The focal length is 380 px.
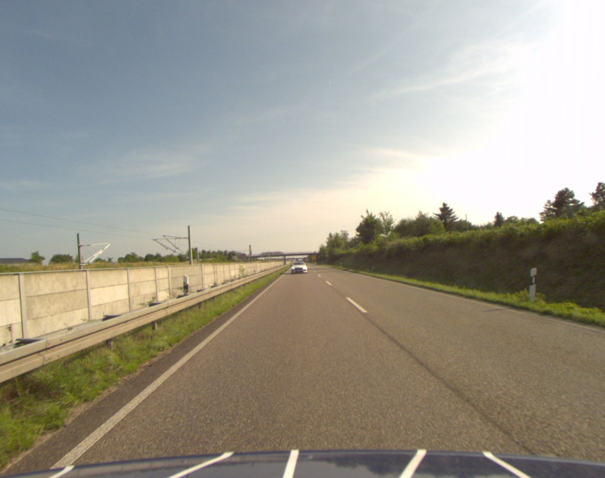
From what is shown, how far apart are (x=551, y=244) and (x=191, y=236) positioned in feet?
111

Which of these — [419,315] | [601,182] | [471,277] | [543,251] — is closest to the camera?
[419,315]

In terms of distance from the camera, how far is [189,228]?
41428 mm

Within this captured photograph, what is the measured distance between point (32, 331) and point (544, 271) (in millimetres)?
22025

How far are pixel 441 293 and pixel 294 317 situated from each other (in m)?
7.49

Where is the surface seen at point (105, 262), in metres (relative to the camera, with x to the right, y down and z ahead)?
(-39.52, 4.82, 74.05)

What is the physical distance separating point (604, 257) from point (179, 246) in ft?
124

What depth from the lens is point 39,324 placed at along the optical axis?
1648 cm

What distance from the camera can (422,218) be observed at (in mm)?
75203

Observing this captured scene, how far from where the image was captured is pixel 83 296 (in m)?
20.0

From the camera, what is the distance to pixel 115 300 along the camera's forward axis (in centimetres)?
2337

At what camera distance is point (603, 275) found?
40.8 ft

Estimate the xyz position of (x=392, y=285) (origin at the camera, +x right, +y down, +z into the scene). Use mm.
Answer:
(5123, 2702, 21482)

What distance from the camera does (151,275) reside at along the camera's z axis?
29.5 m

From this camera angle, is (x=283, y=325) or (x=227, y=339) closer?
(x=227, y=339)

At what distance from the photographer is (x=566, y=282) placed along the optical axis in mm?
13793

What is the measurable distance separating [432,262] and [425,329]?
2145cm

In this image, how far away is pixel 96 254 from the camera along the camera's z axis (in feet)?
143

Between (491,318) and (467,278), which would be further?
(467,278)

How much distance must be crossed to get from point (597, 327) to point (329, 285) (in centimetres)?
1631

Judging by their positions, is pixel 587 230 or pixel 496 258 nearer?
pixel 587 230

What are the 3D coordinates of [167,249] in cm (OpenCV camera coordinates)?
(-1486, 115, 4076)

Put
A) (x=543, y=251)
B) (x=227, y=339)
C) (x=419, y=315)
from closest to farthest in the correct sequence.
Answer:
(x=227, y=339) < (x=419, y=315) < (x=543, y=251)
